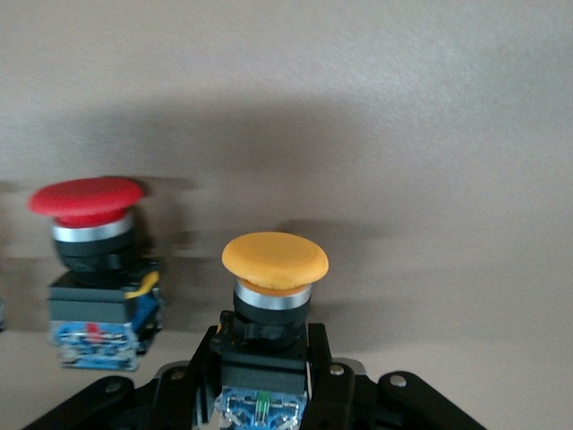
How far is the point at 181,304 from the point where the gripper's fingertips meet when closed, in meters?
0.045

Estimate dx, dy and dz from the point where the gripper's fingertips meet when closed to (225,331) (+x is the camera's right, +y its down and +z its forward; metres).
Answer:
(-0.013, -0.016, -0.032)

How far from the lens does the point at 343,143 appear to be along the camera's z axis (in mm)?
144

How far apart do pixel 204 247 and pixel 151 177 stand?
39mm

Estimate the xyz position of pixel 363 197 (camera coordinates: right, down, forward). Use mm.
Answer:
(32, -8, 150)

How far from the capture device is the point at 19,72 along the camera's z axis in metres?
0.141

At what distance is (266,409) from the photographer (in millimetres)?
131

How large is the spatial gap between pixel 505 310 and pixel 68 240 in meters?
0.192

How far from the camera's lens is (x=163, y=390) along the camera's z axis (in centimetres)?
10.6

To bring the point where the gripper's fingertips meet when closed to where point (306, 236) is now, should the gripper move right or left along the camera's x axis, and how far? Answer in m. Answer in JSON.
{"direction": "right", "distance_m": 0.019}

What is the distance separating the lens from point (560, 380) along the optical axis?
6.73 inches

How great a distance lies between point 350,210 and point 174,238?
0.267 feet

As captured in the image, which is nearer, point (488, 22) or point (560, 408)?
point (488, 22)

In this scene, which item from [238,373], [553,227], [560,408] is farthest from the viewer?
[560,408]

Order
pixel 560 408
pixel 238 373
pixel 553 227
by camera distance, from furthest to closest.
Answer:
pixel 560 408 → pixel 553 227 → pixel 238 373

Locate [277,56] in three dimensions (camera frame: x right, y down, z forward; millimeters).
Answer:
(-4, -62, 135)

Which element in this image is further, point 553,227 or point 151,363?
point 151,363

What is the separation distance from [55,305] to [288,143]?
0.116 meters

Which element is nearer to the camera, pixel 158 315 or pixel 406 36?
pixel 406 36

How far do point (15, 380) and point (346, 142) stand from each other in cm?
21.4

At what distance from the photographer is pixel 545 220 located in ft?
0.488

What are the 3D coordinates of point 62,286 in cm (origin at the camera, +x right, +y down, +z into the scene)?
(-9.2, 2.8, 13.9)

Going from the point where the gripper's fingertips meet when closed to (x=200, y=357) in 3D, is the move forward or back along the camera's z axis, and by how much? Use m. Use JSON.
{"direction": "back", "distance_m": 0.035}

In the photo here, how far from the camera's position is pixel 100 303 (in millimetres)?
139

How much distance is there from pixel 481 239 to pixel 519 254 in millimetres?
19

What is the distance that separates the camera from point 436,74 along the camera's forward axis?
0.134 meters

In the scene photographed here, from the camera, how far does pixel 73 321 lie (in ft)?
0.462
